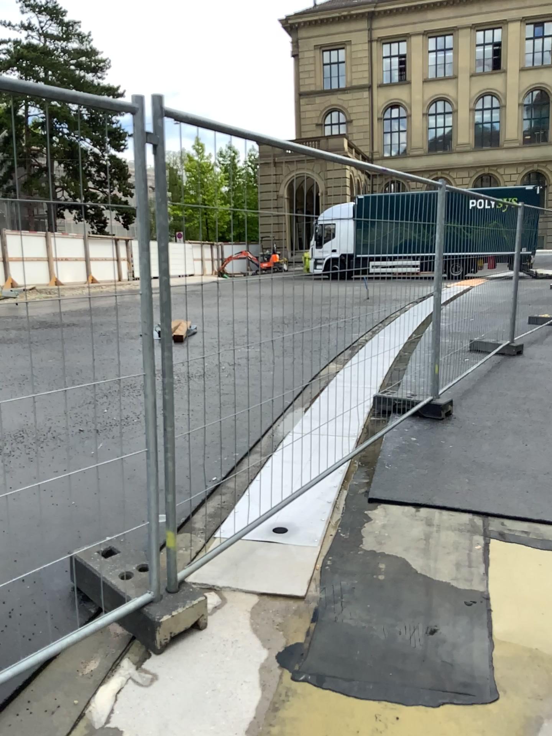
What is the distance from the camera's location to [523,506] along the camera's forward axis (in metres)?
3.46

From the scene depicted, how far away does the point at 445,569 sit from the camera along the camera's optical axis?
9.28 ft

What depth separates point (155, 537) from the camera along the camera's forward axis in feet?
7.86

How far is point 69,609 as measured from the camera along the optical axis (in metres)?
2.13

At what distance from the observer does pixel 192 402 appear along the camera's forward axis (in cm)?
249

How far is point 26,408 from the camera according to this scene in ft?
6.22

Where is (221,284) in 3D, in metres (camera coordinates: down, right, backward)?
(-0.34, -0.24, -2.57)

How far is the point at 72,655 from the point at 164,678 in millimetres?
374

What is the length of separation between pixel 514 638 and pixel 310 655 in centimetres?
80

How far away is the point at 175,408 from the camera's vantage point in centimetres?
235

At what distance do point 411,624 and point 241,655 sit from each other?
682 mm

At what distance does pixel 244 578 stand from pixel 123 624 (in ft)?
2.14

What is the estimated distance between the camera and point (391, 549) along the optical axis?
304 cm

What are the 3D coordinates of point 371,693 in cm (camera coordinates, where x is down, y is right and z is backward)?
(110, 32, -205)

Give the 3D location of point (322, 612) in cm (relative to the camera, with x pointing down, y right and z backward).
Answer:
(103, 19, -254)

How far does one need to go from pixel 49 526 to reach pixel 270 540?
4.61 feet

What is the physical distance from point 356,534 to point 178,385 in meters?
1.43

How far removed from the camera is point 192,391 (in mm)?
2477
